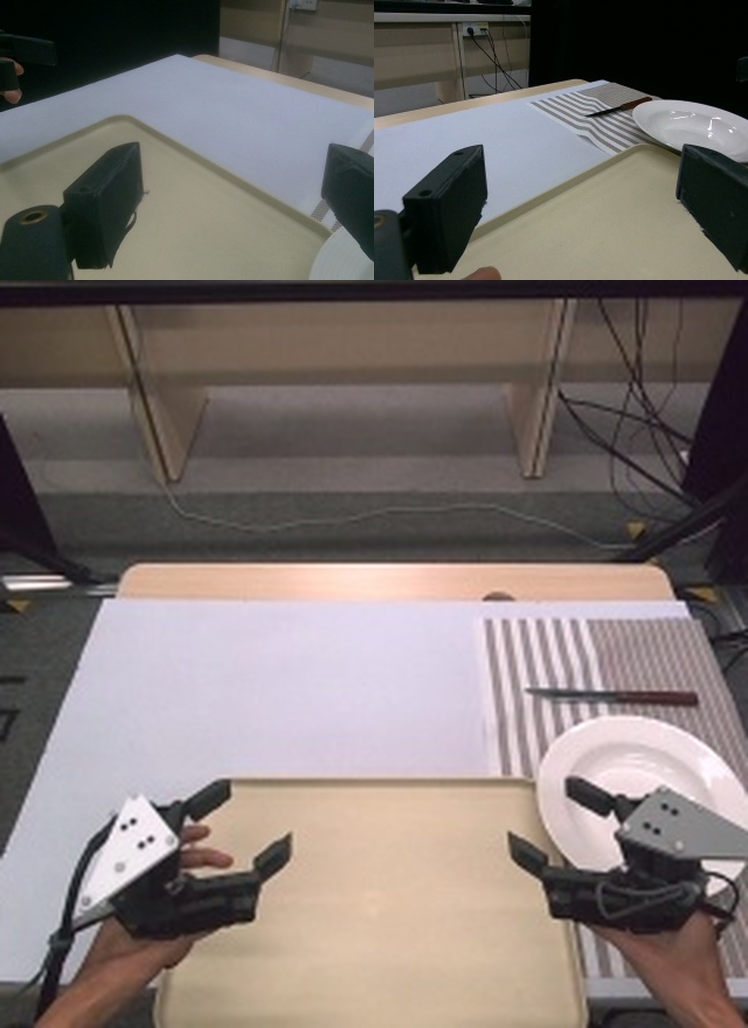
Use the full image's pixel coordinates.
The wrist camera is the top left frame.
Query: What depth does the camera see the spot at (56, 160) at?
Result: The distance between the lens and the spot at (56, 160) is 35.9 centimetres.
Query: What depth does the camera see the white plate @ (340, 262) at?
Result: The distance between the lens and the white plate @ (340, 262) is 17.9 centimetres.
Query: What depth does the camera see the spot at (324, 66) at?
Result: The distance between the lens and the spot at (324, 66) is 223.5 centimetres.
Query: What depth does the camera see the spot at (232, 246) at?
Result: The distance between the lens and the spot at (232, 246) is 23.1 centimetres.
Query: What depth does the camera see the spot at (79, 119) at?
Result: The distance between the lens and the spot at (79, 119) is 45.2 centimetres.
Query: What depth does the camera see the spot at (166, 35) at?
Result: The distance between the lens and the spot at (166, 35) is 119.8 centimetres.
